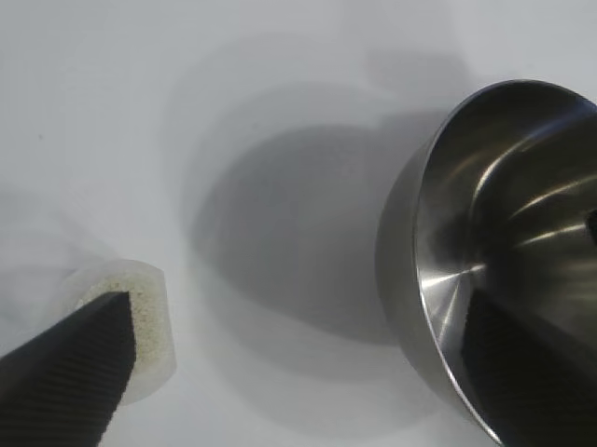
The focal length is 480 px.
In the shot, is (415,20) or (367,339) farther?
(415,20)

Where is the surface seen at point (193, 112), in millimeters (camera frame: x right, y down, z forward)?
(-82, -73, 357)

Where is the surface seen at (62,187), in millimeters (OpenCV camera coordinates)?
(-160, -16, 321)

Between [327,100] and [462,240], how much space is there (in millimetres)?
153

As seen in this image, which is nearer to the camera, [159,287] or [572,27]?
[159,287]

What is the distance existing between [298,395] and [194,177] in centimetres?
17.0

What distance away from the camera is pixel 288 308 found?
1.130ft

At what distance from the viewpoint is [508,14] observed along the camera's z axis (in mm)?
475

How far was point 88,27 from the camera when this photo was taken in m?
0.350

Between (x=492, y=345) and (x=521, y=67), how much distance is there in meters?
0.424

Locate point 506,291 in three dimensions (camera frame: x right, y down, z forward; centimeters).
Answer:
(15.0, 5.9, 35.9)

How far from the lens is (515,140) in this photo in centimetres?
32.1

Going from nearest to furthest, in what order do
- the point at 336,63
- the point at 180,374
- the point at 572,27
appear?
the point at 180,374 → the point at 336,63 → the point at 572,27

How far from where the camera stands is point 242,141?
36.3 cm

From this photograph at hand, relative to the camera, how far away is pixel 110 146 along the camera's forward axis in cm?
33.5

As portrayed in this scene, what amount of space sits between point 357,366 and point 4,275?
241mm

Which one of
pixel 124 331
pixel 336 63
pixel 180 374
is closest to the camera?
pixel 124 331

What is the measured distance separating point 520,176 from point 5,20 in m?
0.373

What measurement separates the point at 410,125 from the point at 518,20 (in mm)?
180

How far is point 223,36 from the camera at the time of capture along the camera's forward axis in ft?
1.240

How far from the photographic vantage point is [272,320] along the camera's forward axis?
34.0 cm

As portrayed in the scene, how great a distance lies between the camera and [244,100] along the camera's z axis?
37.1 cm

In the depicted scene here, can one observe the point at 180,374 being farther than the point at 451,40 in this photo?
No
